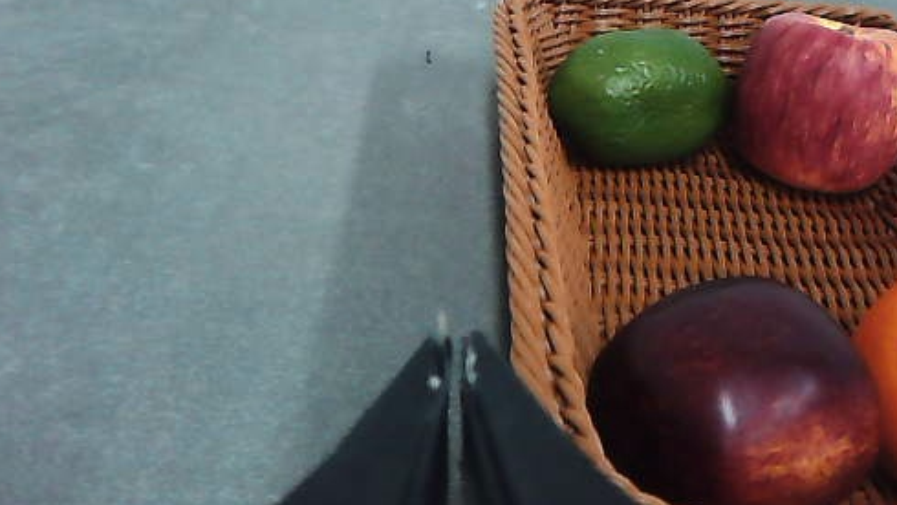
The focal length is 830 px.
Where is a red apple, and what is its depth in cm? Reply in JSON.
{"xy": [828, 88], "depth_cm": 31.9}
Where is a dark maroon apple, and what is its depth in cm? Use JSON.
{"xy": [734, 399], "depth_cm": 18.9}
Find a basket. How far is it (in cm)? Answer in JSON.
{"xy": [599, 242], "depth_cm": 31.7}
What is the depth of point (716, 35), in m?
0.399
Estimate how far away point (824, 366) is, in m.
0.195
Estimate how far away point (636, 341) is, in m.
0.214
